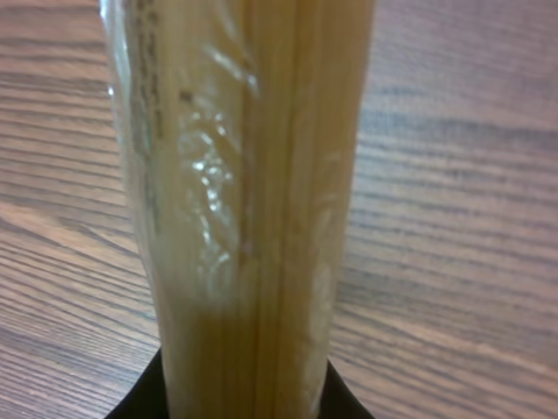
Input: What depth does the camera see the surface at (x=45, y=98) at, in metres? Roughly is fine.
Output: 0.20 metres
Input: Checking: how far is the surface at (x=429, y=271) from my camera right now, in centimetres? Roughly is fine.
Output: 21 centimetres
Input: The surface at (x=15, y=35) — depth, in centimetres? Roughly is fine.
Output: 20 centimetres
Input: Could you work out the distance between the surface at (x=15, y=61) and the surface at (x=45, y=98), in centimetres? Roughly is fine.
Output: 3 centimetres
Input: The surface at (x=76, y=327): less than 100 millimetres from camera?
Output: no
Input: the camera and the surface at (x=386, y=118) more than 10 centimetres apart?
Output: yes
